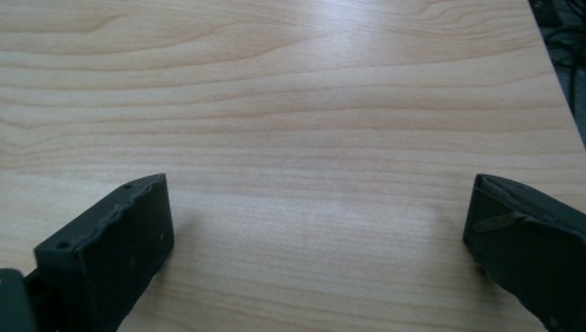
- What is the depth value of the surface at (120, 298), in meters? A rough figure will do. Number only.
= 0.06
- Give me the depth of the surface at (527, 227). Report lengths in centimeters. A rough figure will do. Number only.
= 6
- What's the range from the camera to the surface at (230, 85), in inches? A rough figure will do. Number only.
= 5
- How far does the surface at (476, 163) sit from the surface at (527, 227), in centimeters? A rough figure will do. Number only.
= 5
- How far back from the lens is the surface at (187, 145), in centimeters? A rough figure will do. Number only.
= 11
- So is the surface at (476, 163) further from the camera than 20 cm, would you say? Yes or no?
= No
